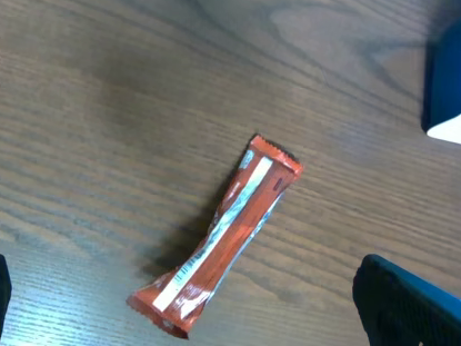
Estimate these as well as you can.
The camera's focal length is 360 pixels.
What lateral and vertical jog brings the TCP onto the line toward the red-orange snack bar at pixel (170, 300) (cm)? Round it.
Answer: Left 1 cm and down 14 cm.
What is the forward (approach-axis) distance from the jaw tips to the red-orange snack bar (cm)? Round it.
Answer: 11 cm.
